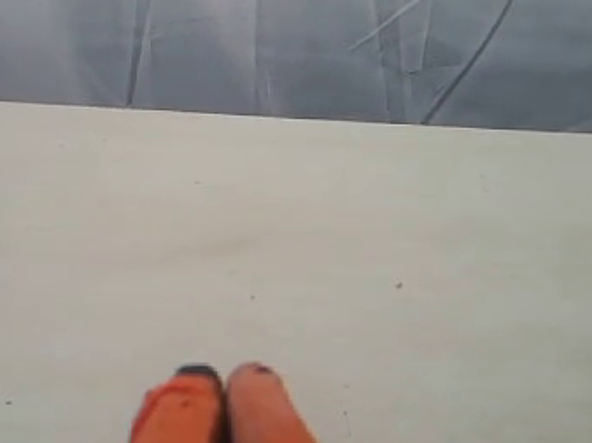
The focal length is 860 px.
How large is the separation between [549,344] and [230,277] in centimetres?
17.5

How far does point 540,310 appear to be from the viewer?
494mm

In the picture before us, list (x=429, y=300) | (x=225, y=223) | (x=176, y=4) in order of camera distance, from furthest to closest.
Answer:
1. (x=176, y=4)
2. (x=225, y=223)
3. (x=429, y=300)

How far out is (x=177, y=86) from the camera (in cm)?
83.6

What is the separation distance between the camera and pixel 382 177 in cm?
62.6

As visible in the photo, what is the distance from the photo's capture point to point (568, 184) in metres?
0.635

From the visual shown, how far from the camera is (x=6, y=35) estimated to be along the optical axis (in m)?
0.790

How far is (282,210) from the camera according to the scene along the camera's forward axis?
57.3 centimetres

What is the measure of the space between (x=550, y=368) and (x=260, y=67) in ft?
1.547

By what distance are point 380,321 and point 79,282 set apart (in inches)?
6.69

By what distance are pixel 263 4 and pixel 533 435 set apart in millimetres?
514

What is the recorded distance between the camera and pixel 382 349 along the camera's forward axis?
45.2 centimetres

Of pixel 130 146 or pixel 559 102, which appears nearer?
pixel 130 146

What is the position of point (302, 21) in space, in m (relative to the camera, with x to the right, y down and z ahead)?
(0.006, -0.188, 0.812)

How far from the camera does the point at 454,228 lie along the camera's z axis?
0.568 meters

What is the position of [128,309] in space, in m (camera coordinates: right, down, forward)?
(-0.091, 0.048, 0.465)

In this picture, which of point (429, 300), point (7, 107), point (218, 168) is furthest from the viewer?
point (7, 107)

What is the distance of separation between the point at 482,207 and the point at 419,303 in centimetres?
13.3

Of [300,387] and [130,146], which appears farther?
[130,146]

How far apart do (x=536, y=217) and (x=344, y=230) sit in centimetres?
13.1

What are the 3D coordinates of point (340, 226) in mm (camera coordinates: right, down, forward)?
(28, 3, 560)

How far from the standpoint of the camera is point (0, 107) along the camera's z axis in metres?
0.693

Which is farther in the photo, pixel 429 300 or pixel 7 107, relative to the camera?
pixel 7 107
